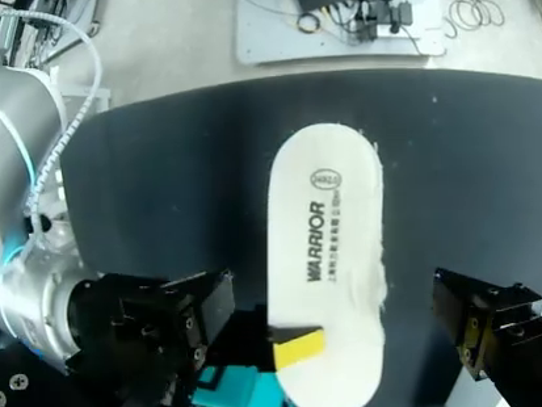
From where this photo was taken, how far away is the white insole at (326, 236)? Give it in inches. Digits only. 6.3
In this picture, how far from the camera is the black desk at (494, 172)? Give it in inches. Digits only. 10.9
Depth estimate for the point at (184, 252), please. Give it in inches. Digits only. 16.5
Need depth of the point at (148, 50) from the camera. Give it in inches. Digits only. 44.5
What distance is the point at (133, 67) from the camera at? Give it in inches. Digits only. 46.2
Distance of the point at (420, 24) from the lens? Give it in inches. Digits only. 29.4
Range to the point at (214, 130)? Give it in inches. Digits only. 14.0
